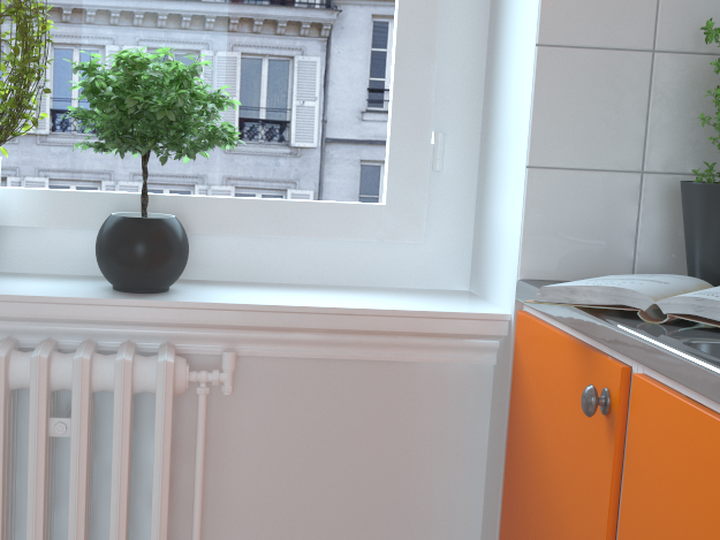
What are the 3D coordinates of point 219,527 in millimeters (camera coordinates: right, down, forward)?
(-237, 435, 1713)

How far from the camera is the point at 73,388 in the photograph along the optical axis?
1511 millimetres

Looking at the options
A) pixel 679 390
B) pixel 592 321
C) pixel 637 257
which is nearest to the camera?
pixel 679 390

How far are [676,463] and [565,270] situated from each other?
1.90 ft

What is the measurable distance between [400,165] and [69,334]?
0.65m

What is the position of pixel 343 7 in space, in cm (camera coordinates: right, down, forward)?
(-3, -46, 180)

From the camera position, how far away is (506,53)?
1.75 metres

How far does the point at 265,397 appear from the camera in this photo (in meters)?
1.70

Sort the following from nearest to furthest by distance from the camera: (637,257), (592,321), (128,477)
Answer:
1. (592,321)
2. (128,477)
3. (637,257)

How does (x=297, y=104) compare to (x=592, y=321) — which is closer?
(x=592, y=321)

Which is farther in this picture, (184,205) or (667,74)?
(184,205)

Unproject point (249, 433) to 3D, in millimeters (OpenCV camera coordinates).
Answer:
(-185, 273, 1699)

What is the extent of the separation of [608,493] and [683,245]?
55 cm

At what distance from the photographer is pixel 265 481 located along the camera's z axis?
5.63 feet

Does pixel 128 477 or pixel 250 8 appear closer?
pixel 128 477

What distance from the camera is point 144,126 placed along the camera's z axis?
1636mm

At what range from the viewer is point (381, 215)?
6.07 feet

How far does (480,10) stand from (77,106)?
29.0 inches

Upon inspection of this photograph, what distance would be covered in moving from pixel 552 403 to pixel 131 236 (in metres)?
0.68

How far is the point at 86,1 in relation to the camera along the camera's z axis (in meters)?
1.73

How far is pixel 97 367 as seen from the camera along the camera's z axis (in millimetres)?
1551

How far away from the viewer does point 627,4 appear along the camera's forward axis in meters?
1.62

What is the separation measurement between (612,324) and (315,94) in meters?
0.75
